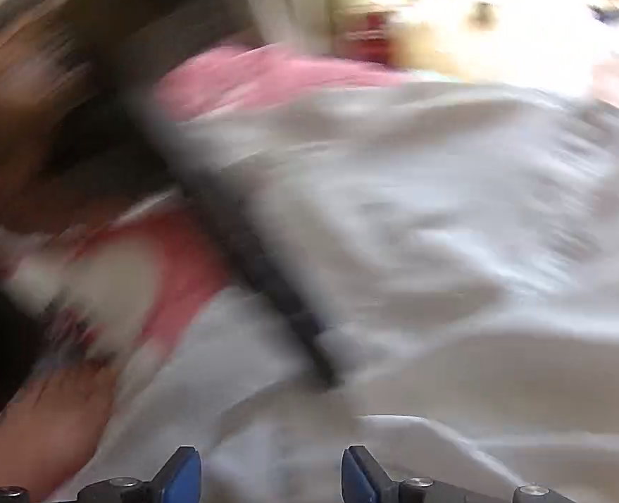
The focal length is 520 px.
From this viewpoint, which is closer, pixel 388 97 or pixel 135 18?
pixel 135 18

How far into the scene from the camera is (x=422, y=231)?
0.35 meters

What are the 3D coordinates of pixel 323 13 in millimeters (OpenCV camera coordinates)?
(58, -833, 1700)

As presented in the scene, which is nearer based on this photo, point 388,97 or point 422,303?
point 422,303

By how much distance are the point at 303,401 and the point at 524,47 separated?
1.81 m

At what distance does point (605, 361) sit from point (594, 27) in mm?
2094

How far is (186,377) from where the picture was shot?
329mm

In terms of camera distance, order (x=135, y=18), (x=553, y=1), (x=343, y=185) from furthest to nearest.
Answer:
(x=553, y=1)
(x=343, y=185)
(x=135, y=18)

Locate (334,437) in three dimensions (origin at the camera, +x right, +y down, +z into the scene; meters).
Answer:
(0.014, 0.098, 0.267)

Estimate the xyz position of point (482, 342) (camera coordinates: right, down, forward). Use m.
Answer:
(0.098, 0.049, 0.284)

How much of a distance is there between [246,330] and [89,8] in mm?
227

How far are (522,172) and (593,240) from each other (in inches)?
3.26

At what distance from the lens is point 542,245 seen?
0.32 m

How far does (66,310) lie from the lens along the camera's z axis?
42.0 cm

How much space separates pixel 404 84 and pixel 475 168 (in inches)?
5.18

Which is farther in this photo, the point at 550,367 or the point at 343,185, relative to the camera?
the point at 343,185

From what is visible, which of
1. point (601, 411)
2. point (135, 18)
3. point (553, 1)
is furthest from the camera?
point (553, 1)

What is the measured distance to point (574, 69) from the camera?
1535 millimetres

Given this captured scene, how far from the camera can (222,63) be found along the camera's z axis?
65.2 centimetres

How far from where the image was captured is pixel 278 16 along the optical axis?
1619mm

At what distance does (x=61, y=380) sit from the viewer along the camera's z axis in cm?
36.2

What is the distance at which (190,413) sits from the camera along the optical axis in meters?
0.31

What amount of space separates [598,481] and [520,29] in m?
2.01
